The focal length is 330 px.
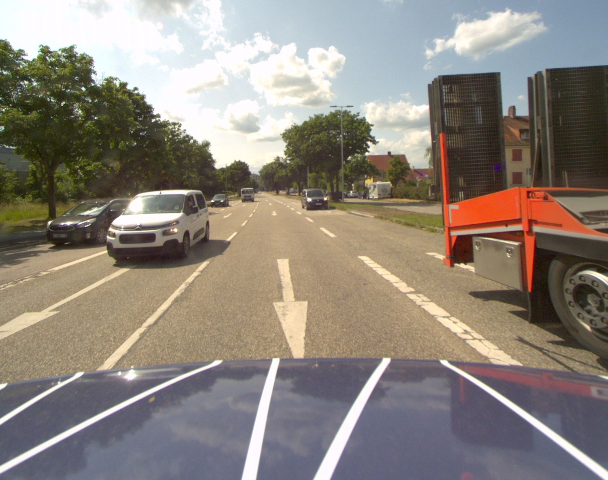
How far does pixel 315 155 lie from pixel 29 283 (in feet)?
103

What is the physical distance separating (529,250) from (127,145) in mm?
30389

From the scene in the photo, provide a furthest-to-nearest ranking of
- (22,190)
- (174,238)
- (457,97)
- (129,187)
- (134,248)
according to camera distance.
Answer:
(129,187), (22,190), (174,238), (134,248), (457,97)

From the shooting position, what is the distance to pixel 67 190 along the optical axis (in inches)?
1643

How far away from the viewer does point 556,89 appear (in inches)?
185

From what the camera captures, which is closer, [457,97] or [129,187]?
[457,97]

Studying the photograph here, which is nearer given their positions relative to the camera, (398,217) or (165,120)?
(398,217)

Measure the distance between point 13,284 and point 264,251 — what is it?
18.8 feet

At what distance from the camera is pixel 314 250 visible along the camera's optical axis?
369 inches

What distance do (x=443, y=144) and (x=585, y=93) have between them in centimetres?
221

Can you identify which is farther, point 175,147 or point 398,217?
point 175,147

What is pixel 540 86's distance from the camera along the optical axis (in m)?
4.84

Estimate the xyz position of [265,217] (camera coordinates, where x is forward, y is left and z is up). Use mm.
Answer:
(21943, 2649, 1546)

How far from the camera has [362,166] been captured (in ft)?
228

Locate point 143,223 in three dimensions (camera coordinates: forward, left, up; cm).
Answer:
(751, 386, 39)

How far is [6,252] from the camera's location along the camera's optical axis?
1030cm

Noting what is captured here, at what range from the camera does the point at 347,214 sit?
2184 cm

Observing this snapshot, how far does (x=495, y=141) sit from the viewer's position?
4786 mm

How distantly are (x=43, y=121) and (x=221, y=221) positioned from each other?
1181cm

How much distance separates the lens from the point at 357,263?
25.0 feet

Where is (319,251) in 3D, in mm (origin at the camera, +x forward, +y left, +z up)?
(9219, -394, -297)

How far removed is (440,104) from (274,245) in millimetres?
6835

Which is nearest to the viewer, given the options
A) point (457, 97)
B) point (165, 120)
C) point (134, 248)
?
point (457, 97)
